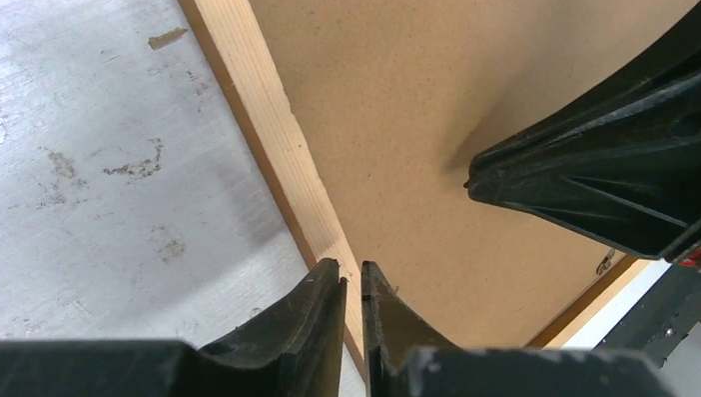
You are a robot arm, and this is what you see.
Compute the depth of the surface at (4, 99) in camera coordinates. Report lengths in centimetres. 12.4 centimetres.
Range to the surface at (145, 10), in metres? 0.135 metres.
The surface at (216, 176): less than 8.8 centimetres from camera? No.
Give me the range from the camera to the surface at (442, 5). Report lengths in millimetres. 180 millimetres.
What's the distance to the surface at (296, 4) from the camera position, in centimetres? 15.1 centimetres.
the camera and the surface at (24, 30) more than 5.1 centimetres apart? Yes.
